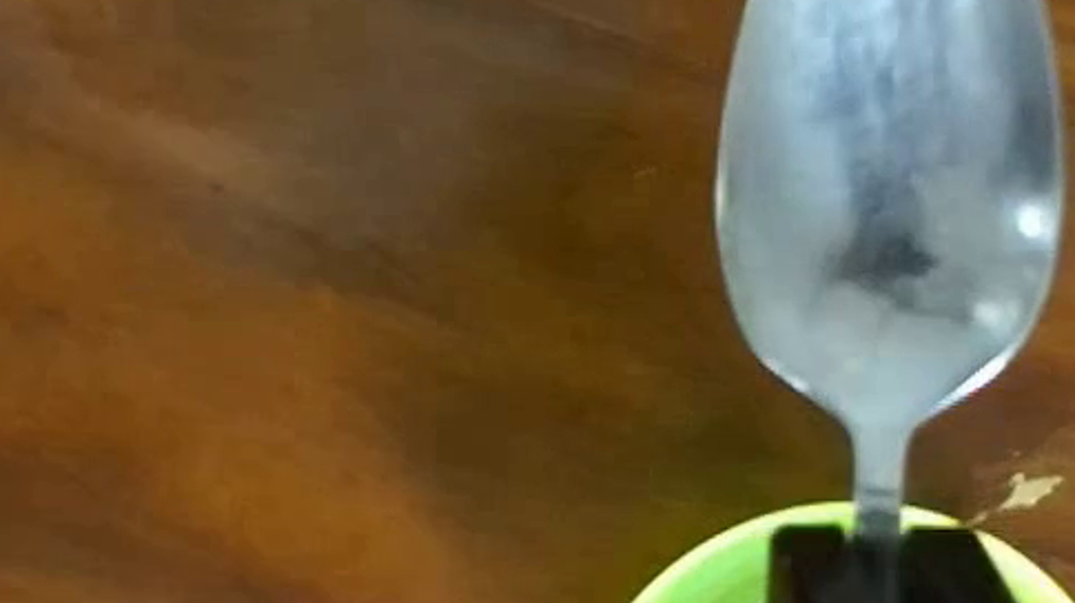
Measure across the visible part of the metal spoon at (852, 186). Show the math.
Real size ~ 3.8 cm
Edges: (714, 186), (1062, 186)
Apparent size = 1062 - 714 = 348 px
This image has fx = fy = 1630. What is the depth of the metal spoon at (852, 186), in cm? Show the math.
Distance from the camera = focal length * real size / apparent size = 1630 * 3.8 / 348 = 17.8 cm
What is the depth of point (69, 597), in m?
0.385
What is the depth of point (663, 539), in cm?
38.2
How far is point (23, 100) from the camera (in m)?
0.368
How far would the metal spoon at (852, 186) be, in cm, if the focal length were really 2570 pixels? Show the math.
Distance from the camera = focal length * real size / apparent size = 2570 * 3.8 / 348 = 28.1 cm
